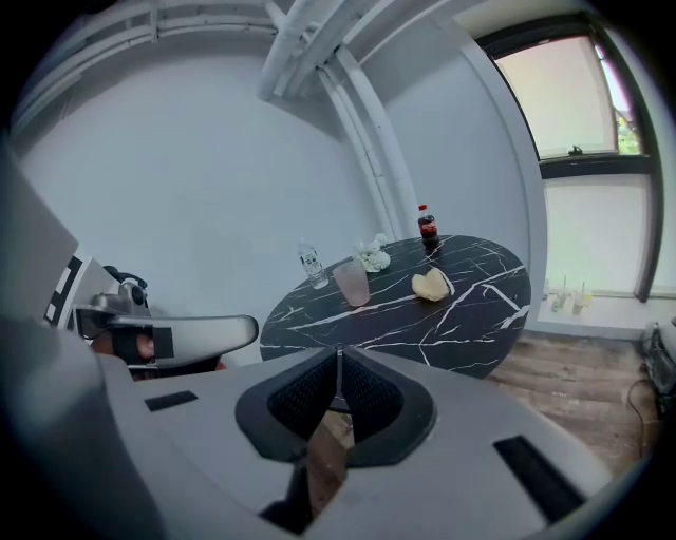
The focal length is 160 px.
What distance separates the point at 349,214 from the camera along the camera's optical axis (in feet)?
3.736

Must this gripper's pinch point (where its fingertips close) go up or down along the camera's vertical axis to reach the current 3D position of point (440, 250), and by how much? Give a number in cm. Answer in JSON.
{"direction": "up", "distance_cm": 12.0}

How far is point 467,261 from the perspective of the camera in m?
0.366

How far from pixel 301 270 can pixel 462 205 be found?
3.231 feet

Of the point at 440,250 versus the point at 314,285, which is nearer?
the point at 440,250

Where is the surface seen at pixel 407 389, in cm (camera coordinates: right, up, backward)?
(2.9, -5.1, -5.6)

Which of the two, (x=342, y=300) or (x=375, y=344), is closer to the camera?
(x=375, y=344)

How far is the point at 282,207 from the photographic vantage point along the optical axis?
87.1 centimetres

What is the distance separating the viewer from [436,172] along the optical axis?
27.82 inches

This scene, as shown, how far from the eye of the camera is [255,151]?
0.754 meters

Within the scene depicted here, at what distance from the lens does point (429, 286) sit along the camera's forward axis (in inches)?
11.84

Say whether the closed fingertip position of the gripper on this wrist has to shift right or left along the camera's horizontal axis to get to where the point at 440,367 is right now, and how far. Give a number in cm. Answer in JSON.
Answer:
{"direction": "right", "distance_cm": 13.5}

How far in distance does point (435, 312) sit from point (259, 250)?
33.14 inches

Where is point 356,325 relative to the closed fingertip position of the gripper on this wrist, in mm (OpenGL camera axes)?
(41, -63, -214)

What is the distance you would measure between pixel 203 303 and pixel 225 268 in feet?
0.701

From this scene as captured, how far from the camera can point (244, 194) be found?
748mm

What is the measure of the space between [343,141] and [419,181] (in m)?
0.692

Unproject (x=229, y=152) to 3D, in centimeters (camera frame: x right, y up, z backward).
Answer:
(-62.6, 66.7, -67.5)

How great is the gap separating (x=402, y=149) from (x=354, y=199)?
50.2 cm

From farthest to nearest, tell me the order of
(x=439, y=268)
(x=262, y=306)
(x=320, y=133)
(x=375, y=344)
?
(x=320, y=133), (x=262, y=306), (x=439, y=268), (x=375, y=344)

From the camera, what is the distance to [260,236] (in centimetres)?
80.9

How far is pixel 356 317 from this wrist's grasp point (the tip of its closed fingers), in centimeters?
24.8

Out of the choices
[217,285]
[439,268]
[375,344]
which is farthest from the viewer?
[217,285]

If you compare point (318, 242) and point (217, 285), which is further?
point (318, 242)

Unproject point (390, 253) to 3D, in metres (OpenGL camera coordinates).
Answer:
(0.217, 0.070, -0.674)

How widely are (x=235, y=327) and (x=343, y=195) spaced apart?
1180 mm

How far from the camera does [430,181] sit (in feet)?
2.475
